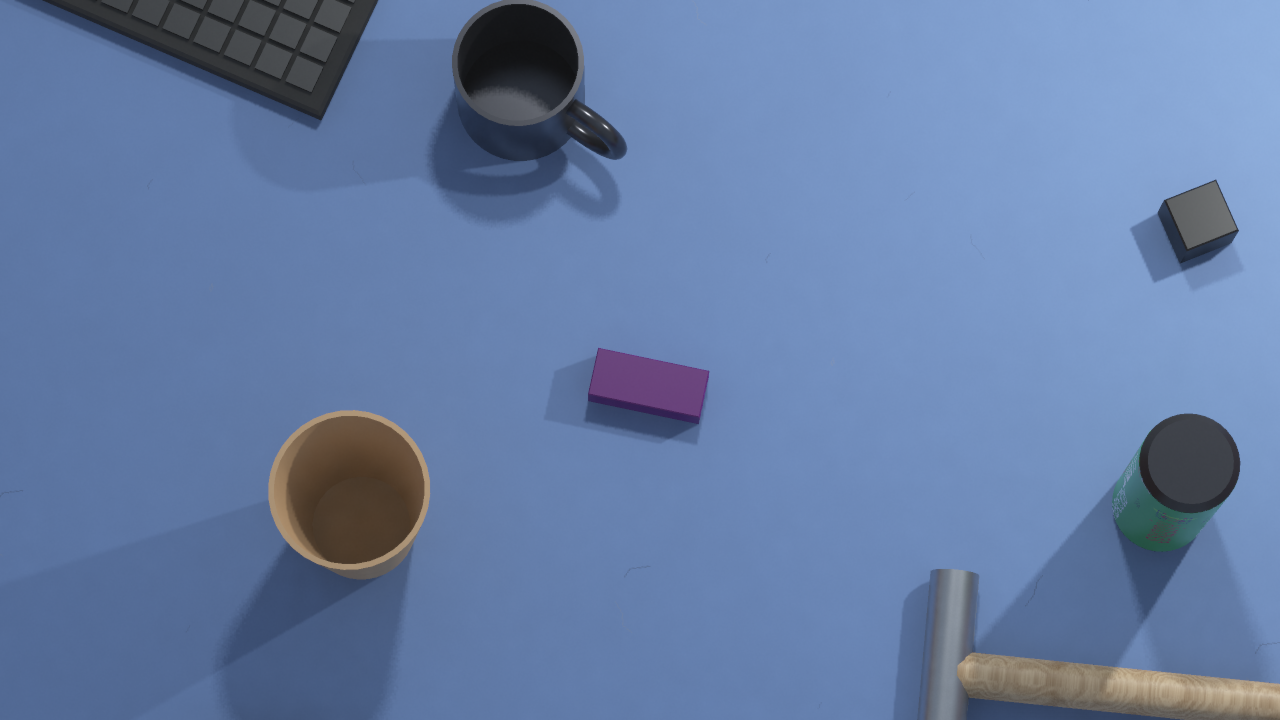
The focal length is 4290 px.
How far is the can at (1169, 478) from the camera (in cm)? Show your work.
True size ~ 5.1 cm
Edge pixels: (1134, 455), (1216, 509)
Size in the image = sqrt((1216 - 1134)**2 + (509 - 455)**2) = 98 px
Distance from the camera = focal length * true size / size in the image = 4290 * 5.1 / 98 = 223.3 cm
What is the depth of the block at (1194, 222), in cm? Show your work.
True size ~ 3.7 cm
Edge pixels: (1166, 233), (1229, 209)
Size in the image = sqrt((1229 - 1166)**2 + (233 - 209)**2) = 67 px
Distance from the camera = focal length * true size / size in the image = 4290 * 3.7 / 67 = 236.9 cm
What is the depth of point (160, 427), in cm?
237.9
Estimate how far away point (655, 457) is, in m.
2.38
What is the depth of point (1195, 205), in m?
2.38
